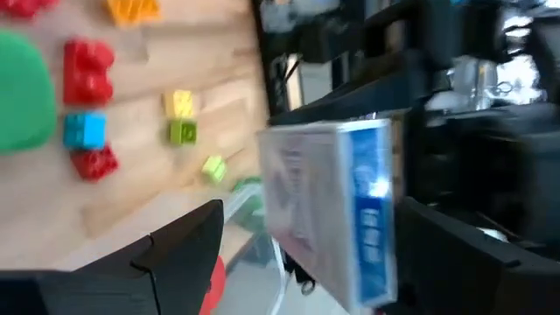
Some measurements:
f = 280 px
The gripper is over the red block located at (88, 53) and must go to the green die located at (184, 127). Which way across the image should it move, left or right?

Right.

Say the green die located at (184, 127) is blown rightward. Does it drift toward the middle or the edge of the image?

The middle.

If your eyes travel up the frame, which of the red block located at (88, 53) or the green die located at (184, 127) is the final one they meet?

The red block.

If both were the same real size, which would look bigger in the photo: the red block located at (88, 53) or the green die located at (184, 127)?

The red block.

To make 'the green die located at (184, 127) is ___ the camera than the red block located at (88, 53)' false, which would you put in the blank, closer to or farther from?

Closer to.

